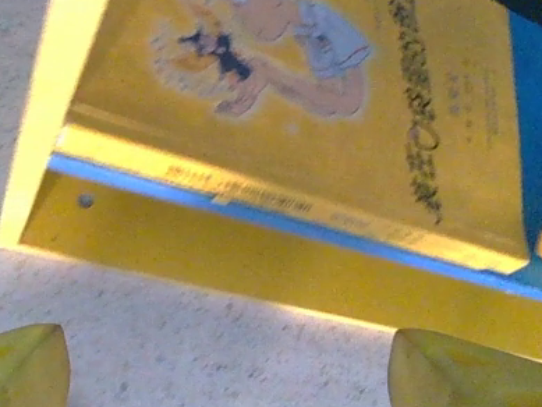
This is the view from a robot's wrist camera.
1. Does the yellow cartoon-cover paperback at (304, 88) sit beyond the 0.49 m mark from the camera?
No
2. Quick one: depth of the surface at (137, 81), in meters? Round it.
0.19
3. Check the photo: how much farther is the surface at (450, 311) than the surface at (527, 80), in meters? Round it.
0.14
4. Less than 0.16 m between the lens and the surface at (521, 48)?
No
